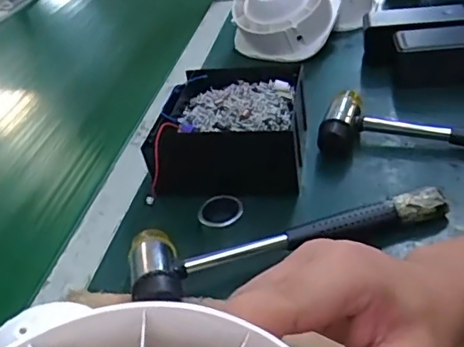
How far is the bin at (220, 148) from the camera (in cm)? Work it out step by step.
Opposite edges: (143, 143), (304, 142)
Physical size parallel to the image plane ≈ 15.7 cm
Apparent size = √((304 - 143)² + (143 - 142)²) = 161 px
Focal length ≈ 540 px
Distance from the camera = focal length × physical size / apparent size = 540 × 15.7 / 161 = 52.7 cm
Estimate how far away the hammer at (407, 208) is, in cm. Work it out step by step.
Opposite edges: (128, 261), (444, 214)
Physical size parallel to the image plane ≈ 25.1 cm
Apparent size = √((444 - 128)² + (261 - 214)²) = 319 px
Distance from the camera = focal length × physical size / apparent size = 540 × 25.1 / 319 = 42.5 cm
